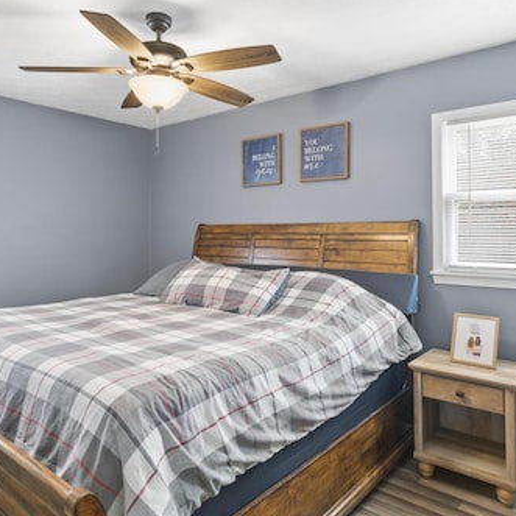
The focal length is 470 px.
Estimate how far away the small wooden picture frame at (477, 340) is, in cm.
270.5
